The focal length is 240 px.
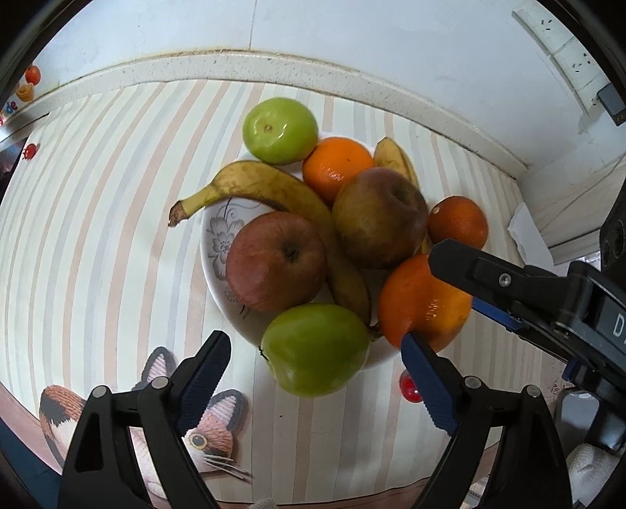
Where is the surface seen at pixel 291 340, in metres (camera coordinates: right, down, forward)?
(-0.011, 0.036, 0.110)

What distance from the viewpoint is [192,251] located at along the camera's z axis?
17.6 cm

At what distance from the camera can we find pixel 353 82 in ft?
0.78

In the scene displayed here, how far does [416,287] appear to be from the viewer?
0.12 meters

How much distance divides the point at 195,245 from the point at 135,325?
0.09 m

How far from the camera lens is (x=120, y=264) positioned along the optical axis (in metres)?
0.16

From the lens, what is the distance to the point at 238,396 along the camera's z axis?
0.521 feet

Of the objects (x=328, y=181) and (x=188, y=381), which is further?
(x=328, y=181)

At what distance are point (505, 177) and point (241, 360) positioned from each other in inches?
20.45

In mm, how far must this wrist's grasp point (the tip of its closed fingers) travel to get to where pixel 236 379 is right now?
85

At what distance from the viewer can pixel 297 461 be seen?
153 millimetres

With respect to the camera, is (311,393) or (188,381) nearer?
(188,381)

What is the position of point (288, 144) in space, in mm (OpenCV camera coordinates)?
(-17, -80, 142)

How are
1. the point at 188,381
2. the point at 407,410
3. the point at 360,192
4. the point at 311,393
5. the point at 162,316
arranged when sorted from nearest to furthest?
the point at 188,381 < the point at 311,393 < the point at 360,192 < the point at 162,316 < the point at 407,410

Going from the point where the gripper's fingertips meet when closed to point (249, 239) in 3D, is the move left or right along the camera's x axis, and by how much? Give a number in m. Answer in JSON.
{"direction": "left", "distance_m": 0.036}

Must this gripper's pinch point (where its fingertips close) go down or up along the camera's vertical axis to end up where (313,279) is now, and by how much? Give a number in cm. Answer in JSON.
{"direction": "up", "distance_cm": 2.7}

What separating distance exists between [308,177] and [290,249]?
0.253 ft

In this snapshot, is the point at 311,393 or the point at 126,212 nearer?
the point at 311,393

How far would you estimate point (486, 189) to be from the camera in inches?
11.68

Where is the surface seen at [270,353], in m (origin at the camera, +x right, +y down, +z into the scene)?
(-0.022, 0.044, 0.113)

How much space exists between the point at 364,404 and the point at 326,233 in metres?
0.15

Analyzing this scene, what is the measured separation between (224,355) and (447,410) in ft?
0.32

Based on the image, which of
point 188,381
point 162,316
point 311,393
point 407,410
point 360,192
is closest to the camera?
point 188,381

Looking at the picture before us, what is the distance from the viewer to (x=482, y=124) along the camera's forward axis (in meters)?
0.27

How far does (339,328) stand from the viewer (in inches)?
4.55

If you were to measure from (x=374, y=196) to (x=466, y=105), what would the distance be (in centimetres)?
29.9

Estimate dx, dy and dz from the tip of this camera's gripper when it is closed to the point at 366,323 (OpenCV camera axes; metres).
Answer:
(0.036, 0.004, 0.025)
